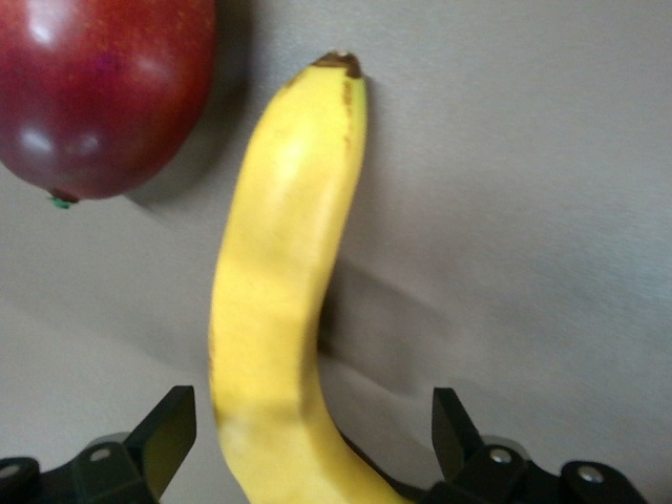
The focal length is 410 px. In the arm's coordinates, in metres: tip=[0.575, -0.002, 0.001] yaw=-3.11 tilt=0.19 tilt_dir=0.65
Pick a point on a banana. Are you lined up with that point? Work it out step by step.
Banana: pixel (288, 456)
Going straight down, the gripper lands at: (313, 410)
Error right in the image ≈ -0.003 m
Error up in the image ≈ -0.001 m
Image right, in the arm's axes = (cos(yaw), sin(yaw)) = (cos(-3.11), sin(-3.11)) = (-1.000, -0.032)
Image up, in the arm's axes = (-sin(yaw), cos(yaw)) = (0.032, -1.000)
Move = error right × image right + error up × image up = -0.003 × (-1.000, -0.032) + (-0.001) × (0.032, -1.000) = (0.003, 0.001) m
Goal = tip + move = (0.575, -0.002) + (0.003, 0.001) = (0.578, -0.001) m
Distance to move = √(0.003² + 0.001²) = 0.003 m
Lined up (within 0.02 m)? 0.003 < 0.02, so yes
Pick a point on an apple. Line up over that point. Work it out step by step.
Apple: pixel (106, 79)
Going straight down, the gripper lands at: (313, 410)
Error right in the image ≈ -0.040 m
Error up in the image ≈ 0.118 m
Image right, in the arm's axes = (cos(yaw), sin(yaw)) = (cos(-3.11), sin(-3.11)) = (-1.000, -0.032)
Image up, in the arm's axes = (-sin(yaw), cos(yaw)) = (0.032, -1.000)
Move = error right × image right + error up × image up = -0.040 × (-1.000, -0.032) + 0.118 × (0.032, -1.000) = (0.044, -0.117) m
Goal = tip + move = (0.575, -0.002) + (0.044, -0.117) = (0.619, -0.119) m
Distance to move = √(0.044² + (-0.117)²) = 0.125 m
Lined up already (within 0.02 m)? 0.125 ≥ 0.02, so no
